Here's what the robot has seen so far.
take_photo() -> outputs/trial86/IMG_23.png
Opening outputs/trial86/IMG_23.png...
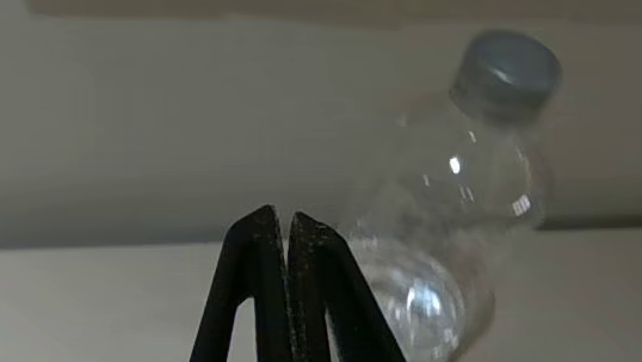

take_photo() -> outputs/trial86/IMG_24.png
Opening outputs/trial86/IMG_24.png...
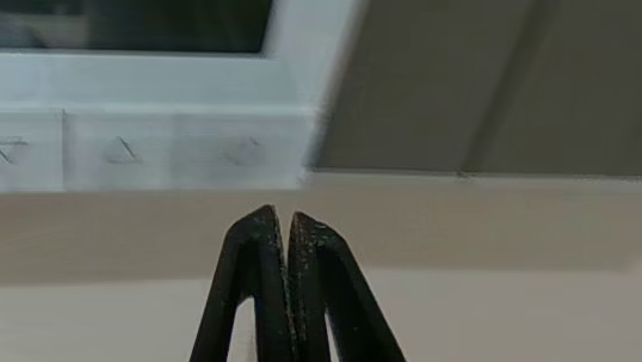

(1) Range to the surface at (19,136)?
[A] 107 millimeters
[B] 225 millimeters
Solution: A
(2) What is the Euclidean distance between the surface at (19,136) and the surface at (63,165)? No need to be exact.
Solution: 8 millimeters
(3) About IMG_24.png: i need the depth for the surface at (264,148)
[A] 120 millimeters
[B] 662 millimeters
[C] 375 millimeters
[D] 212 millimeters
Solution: A
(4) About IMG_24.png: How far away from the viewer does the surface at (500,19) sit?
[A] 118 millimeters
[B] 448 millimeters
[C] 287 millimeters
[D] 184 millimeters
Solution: A
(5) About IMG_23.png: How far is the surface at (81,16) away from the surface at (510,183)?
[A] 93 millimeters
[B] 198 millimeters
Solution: B
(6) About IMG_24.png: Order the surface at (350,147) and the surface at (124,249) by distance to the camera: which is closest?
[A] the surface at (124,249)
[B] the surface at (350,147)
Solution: B
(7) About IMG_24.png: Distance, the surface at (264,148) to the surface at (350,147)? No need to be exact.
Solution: 15 millimeters
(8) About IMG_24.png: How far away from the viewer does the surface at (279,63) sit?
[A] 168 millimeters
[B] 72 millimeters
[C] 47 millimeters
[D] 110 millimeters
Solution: D
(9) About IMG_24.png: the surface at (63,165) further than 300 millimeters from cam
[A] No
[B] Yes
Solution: A
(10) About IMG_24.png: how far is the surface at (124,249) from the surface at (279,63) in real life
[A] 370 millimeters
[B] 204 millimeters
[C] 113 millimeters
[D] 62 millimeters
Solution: D
